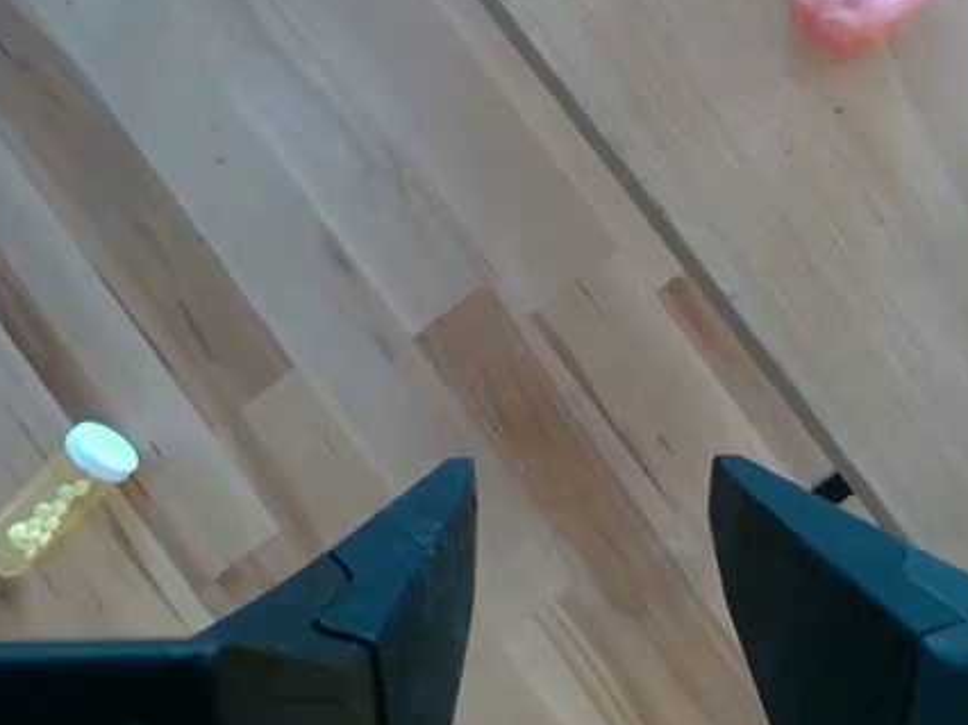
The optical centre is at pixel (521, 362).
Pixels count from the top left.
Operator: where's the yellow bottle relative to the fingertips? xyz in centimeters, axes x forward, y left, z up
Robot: (17.9, 19.0, -2.6)
